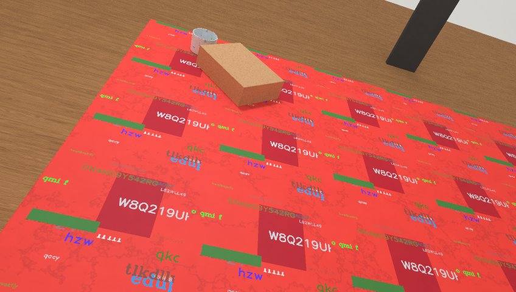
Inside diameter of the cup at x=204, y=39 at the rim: 2.5 in
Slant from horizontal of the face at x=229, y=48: 0 degrees
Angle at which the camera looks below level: 37 degrees
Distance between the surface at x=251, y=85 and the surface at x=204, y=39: 10.9 in
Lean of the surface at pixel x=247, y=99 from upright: 0 degrees
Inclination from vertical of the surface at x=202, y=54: 0 degrees
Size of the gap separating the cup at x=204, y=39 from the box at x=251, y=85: 1.0 in
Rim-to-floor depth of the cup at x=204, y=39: 1.8 in
